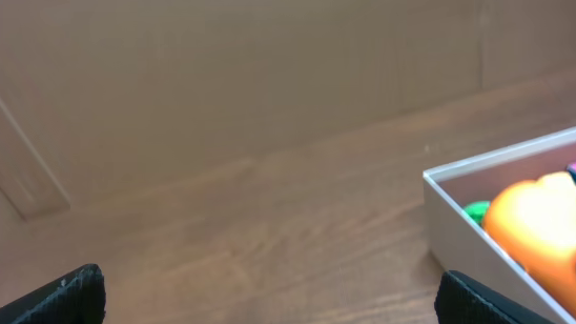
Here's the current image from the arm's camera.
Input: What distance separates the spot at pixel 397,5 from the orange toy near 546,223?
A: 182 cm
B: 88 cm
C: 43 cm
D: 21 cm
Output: C: 43 cm
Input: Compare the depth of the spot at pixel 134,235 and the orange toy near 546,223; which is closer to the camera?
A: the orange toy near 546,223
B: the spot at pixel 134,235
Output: A: the orange toy near 546,223
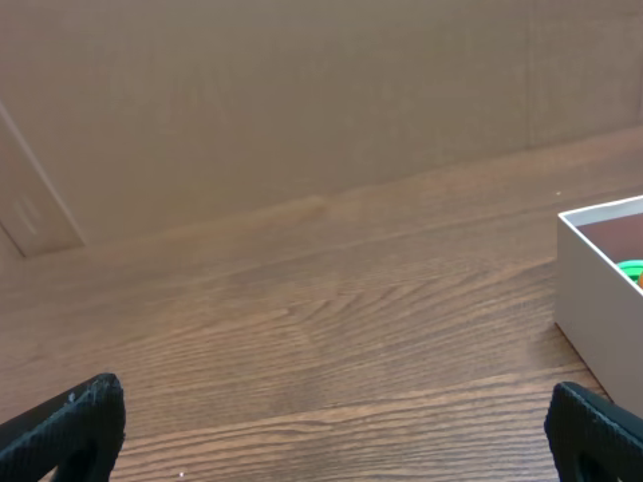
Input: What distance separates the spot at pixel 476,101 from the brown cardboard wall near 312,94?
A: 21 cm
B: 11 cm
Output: A: 21 cm
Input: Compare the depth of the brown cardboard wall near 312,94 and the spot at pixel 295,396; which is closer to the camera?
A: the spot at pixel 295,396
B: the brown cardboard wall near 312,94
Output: A: the spot at pixel 295,396
